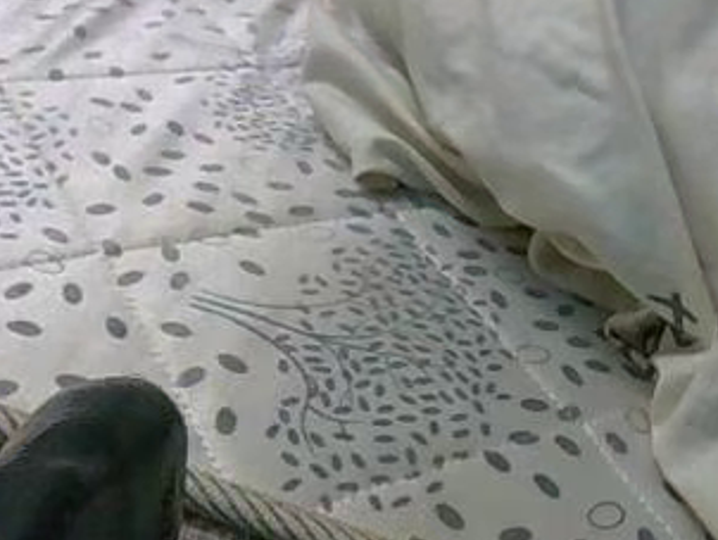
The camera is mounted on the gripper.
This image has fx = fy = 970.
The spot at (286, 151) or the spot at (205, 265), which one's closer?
I'd say the spot at (205, 265).
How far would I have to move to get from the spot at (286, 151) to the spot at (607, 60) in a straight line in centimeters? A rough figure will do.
approx 13 cm
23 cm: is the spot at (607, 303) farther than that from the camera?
Yes.
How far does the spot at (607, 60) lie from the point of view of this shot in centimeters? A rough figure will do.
Its depth is about 27 cm.
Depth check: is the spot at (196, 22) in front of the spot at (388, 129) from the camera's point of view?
No.
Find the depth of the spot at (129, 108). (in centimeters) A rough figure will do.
36 cm, roughly.
